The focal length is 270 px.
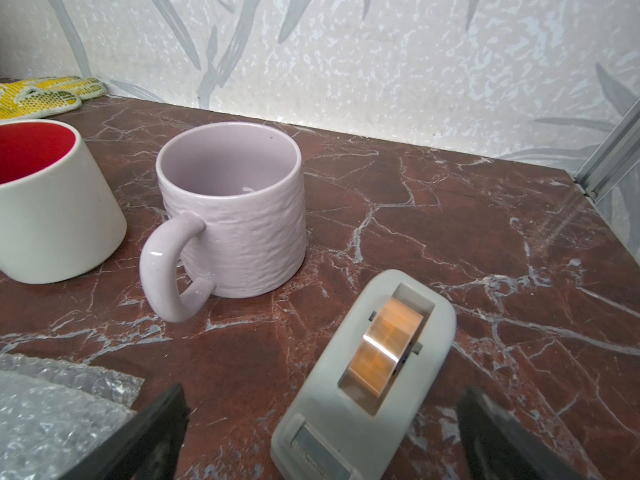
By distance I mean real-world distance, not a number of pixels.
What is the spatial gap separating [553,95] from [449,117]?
12.4cm

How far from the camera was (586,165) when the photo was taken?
0.390 m

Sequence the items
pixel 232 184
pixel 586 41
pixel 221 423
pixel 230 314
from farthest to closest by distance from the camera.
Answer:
pixel 586 41 > pixel 232 184 > pixel 230 314 > pixel 221 423

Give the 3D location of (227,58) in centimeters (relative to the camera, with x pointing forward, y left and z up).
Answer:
(40.1, 13.7, 25.1)

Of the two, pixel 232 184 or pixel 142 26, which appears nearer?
pixel 232 184

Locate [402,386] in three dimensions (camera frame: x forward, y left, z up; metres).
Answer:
(0.133, -0.040, -0.067)

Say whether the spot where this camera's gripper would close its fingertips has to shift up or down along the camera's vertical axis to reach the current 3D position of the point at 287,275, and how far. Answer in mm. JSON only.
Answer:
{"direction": "up", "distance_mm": 26}

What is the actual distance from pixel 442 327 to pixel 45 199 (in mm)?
244

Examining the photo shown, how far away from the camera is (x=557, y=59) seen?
1.096 ft

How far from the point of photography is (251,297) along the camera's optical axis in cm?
20.2

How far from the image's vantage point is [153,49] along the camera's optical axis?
0.411 metres

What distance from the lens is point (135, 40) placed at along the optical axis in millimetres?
408

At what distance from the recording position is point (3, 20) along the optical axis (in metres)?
0.420

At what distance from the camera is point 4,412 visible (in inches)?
5.69

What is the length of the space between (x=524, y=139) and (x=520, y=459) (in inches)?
17.93

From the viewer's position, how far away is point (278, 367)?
0.175 metres

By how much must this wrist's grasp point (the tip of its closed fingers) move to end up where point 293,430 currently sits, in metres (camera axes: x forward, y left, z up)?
(0.032, 0.013, -0.032)

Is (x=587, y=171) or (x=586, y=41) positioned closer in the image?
(x=586, y=41)

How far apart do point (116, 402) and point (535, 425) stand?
0.249 metres

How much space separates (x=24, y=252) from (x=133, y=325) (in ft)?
0.260

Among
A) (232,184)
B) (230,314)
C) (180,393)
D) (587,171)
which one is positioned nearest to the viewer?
(180,393)

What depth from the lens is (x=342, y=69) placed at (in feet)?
1.253

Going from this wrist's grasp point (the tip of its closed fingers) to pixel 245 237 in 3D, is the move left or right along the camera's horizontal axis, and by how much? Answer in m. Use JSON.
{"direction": "left", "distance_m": 0.046}

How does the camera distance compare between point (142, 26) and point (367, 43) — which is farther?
point (142, 26)

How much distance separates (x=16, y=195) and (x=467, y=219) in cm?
35.9

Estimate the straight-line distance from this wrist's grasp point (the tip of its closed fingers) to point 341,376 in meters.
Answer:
0.049

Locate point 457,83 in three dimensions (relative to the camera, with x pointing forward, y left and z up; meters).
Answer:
(0.368, -0.186, 0.198)
